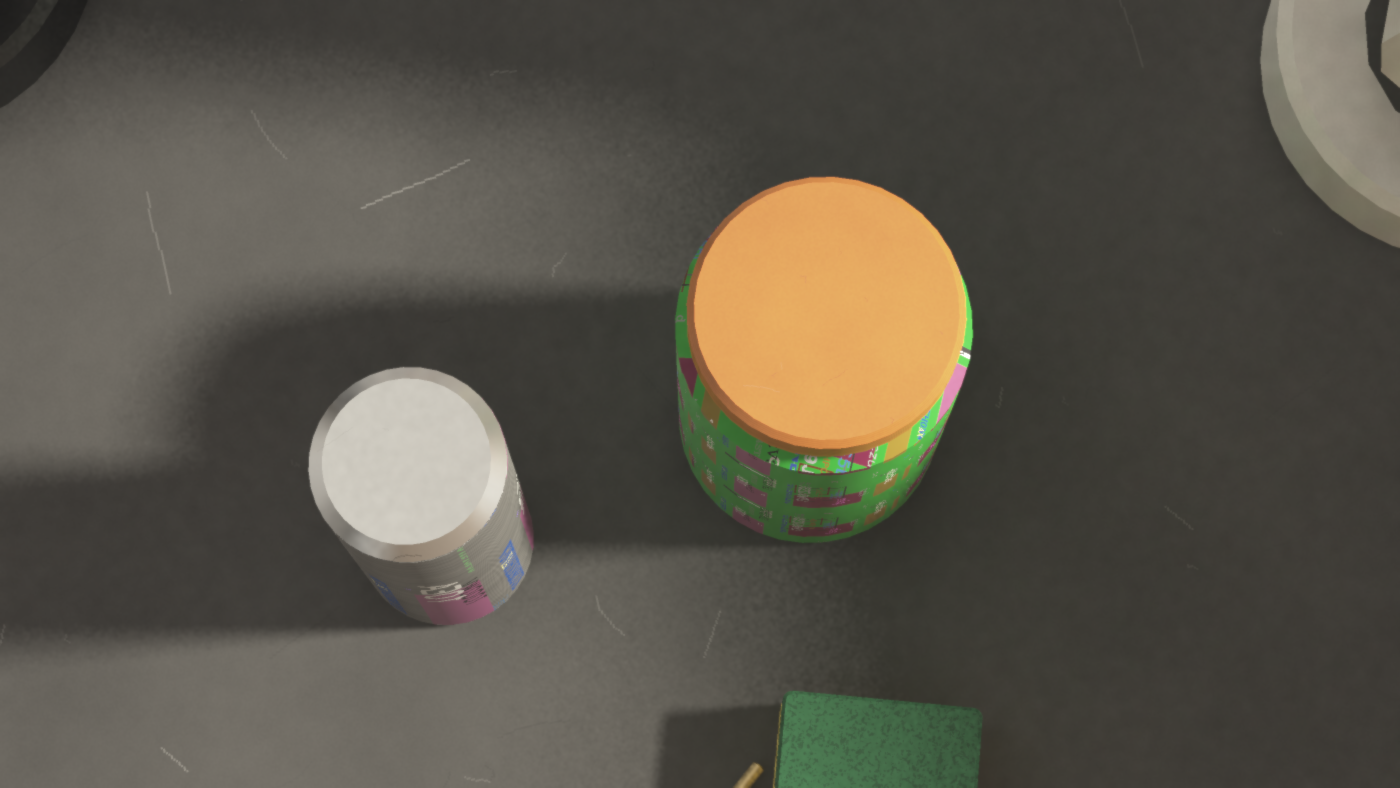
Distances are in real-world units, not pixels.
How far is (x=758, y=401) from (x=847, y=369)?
0.025 meters

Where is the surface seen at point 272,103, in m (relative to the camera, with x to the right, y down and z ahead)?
(-0.137, -0.093, 0.952)

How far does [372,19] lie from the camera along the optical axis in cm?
95.8

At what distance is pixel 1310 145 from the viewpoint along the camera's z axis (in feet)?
3.014

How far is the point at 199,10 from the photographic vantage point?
0.958 meters

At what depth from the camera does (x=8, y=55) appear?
3.024 feet

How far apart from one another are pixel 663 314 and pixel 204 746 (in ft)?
0.638

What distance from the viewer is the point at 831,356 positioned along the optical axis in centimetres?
78.7

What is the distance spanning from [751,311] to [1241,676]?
224 millimetres

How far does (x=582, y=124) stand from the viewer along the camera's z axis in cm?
95.0

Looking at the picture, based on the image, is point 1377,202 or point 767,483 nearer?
point 767,483

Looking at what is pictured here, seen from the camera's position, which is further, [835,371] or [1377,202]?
[1377,202]

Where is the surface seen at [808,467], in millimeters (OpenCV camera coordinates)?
(29, 20, 800)

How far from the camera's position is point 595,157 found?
3.110 feet

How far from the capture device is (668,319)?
36.88 inches

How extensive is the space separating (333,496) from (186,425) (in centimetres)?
15.5
